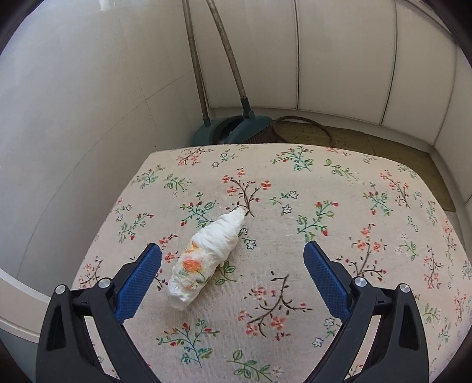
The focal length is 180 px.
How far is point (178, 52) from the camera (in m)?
0.457
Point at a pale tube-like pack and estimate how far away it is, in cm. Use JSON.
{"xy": [210, 246], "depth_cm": 12.9}
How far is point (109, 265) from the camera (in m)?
0.161
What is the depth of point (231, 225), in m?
0.142
